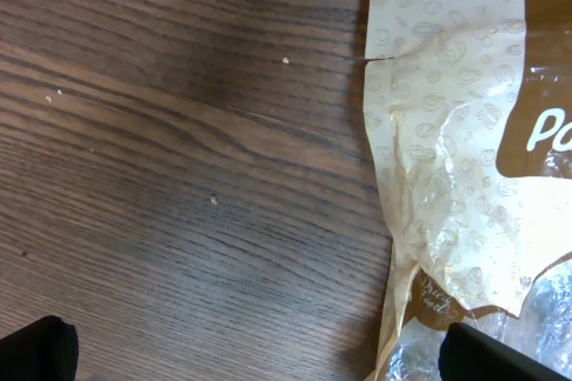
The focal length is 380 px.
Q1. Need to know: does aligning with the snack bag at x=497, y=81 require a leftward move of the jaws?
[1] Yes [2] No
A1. 2

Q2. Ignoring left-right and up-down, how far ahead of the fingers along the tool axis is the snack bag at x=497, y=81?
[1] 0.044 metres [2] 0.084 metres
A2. 1

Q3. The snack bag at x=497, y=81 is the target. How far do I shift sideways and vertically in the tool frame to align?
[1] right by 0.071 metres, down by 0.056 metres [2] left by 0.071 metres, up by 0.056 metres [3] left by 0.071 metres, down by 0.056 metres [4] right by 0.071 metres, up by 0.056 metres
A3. 4

